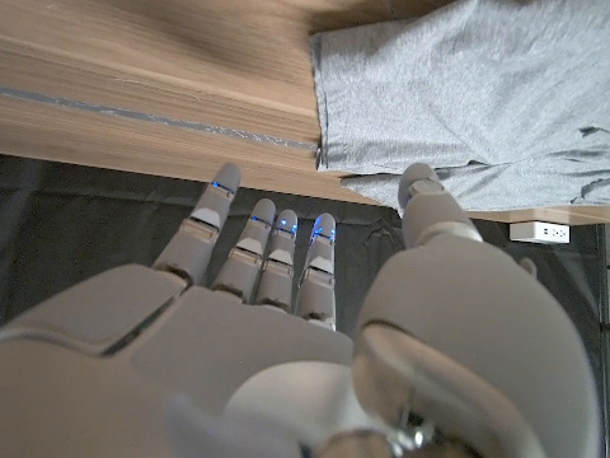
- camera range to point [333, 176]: 48 centimetres
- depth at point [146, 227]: 52 centimetres
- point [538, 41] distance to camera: 15 centimetres
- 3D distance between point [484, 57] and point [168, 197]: 52 centimetres
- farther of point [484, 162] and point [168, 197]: Point [168, 197]
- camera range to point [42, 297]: 47 centimetres
